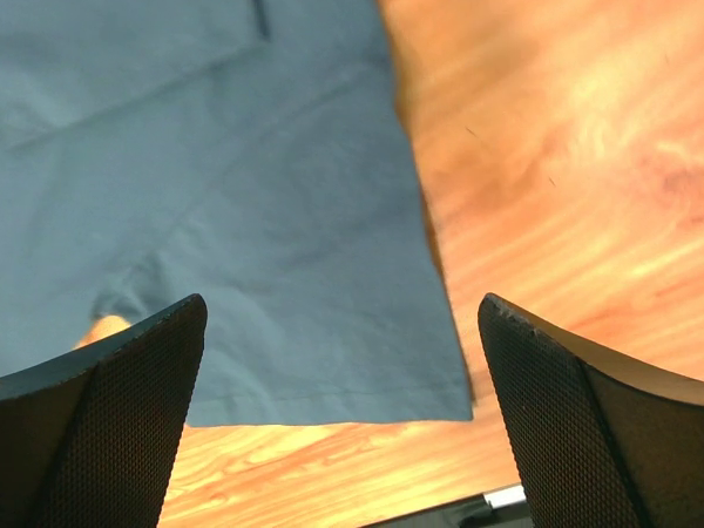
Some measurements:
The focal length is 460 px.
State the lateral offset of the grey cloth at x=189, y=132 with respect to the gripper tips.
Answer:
Left 8.1 cm
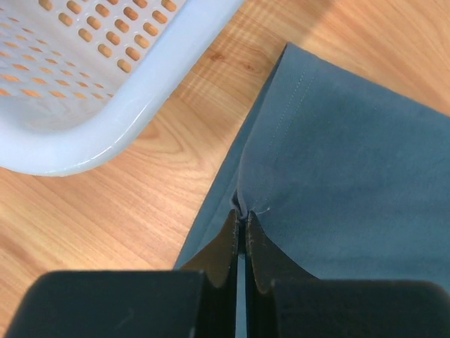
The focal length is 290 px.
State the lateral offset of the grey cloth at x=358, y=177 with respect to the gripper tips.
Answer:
Right 7.6 cm
